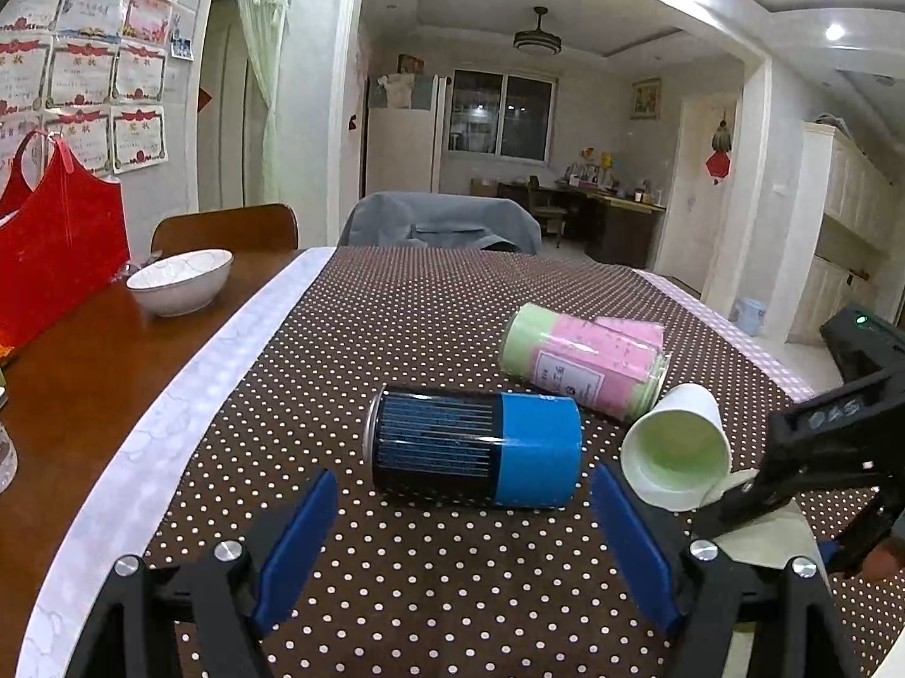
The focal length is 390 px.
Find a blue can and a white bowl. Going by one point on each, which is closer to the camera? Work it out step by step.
Blue can: at (444, 446), depth ≈ 19.0 cm
White bowl: at (173, 286), depth ≈ 37.3 cm
Depths: 19.0 < 37.3
Closer: blue can
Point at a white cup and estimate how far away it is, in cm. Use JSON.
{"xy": [675, 452], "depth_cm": 23.6}
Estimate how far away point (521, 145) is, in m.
4.374
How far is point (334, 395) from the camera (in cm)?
30.3
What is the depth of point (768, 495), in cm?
12.6
